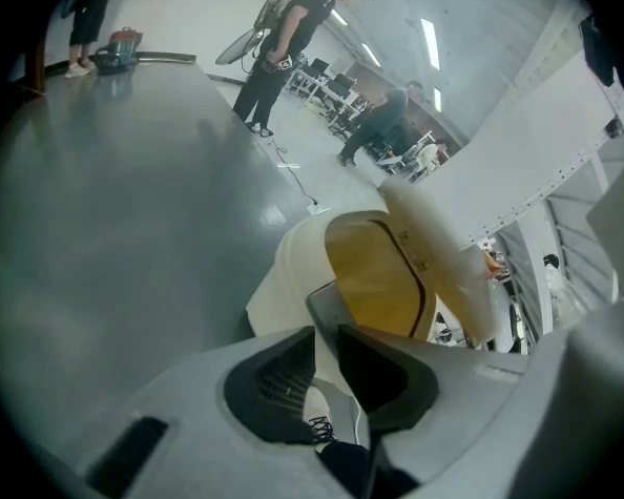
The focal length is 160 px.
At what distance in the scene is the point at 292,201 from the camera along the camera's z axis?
2.567 feet

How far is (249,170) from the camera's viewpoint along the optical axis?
2.351 ft

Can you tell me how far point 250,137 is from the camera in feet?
2.889

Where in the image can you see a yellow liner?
[375,273]

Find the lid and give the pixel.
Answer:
[443,258]

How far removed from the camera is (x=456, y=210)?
34.9 centimetres

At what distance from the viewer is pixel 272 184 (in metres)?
0.762

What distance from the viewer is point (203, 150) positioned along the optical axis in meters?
0.605

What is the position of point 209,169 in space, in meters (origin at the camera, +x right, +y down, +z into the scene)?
(-0.439, -0.341, 0.577)

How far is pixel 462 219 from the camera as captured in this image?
0.343 meters

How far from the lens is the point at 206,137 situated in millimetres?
658
